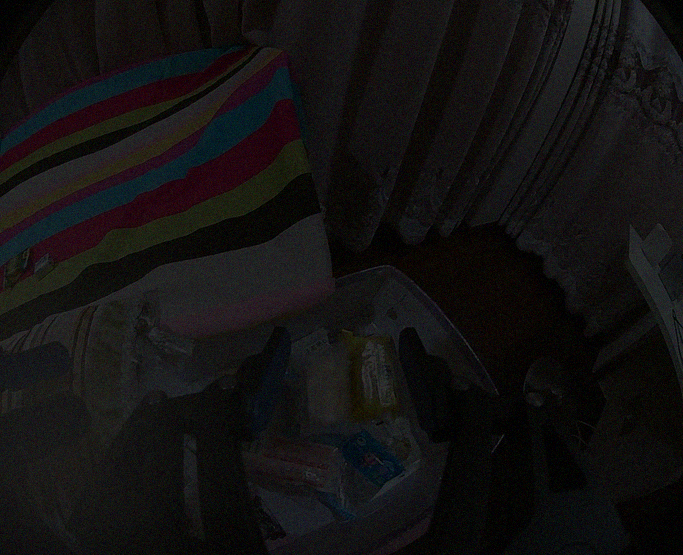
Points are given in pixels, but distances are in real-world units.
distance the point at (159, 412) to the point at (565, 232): 161.3 centimetres
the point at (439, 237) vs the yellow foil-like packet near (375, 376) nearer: The yellow foil-like packet near (375, 376)
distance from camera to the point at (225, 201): 27.1 centimetres
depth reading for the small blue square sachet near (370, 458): 24.2 centimetres
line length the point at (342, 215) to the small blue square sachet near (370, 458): 74.0 centimetres
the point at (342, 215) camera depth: 86.8 centimetres
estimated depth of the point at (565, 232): 104.1 centimetres
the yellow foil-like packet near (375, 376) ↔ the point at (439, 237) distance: 115.0 centimetres
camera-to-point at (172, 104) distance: 38.0 centimetres
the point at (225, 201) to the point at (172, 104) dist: 36.2 centimetres
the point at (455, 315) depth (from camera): 102.9 centimetres
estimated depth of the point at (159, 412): 6.3 centimetres
